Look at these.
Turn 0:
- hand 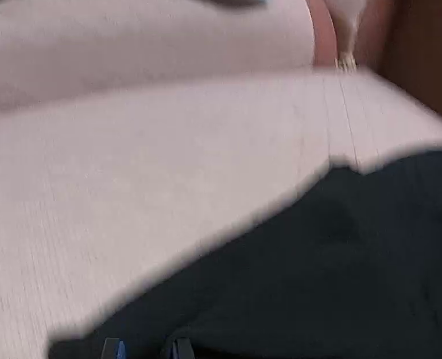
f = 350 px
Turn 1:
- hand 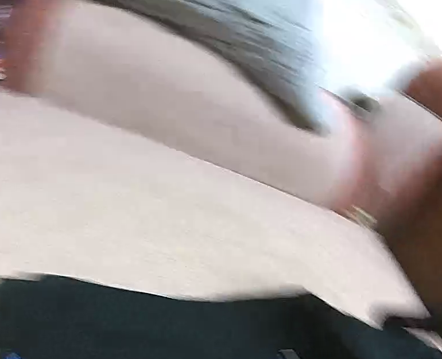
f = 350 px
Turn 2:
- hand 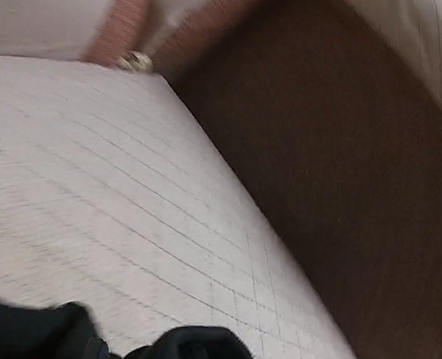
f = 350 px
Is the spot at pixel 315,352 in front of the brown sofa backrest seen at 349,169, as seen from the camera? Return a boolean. True
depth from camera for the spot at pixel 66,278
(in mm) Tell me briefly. 230mm or so.
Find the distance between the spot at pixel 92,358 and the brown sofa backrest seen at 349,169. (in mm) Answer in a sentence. That's roughly 521mm.
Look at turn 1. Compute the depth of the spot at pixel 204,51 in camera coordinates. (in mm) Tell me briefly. 588mm.
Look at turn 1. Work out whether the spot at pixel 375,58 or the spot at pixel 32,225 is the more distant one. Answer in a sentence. It would be the spot at pixel 375,58.
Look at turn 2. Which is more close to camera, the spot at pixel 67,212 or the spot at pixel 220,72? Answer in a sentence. The spot at pixel 67,212 is nearer.
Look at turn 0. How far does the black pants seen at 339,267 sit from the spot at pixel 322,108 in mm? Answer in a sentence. I get 346mm.
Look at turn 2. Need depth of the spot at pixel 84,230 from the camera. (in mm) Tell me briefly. Approximately 273mm.
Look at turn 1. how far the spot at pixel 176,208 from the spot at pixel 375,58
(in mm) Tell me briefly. About 860mm.
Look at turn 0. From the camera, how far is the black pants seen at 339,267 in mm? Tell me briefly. Depth: 223mm.
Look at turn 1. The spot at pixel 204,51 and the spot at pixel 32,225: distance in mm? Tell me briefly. ~441mm
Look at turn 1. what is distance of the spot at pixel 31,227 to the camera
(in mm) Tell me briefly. 252mm.
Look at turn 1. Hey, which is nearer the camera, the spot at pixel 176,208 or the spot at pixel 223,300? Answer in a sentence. It looks like the spot at pixel 223,300 is nearer.
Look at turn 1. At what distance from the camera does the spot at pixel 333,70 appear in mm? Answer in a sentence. It's 941mm away.
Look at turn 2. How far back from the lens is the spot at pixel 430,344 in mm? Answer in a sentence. I'd estimate 459mm.
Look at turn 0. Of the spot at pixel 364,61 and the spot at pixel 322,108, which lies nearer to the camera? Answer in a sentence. The spot at pixel 322,108 is closer to the camera.
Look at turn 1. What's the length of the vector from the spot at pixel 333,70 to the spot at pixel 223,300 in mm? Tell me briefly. About 833mm, straight-line.
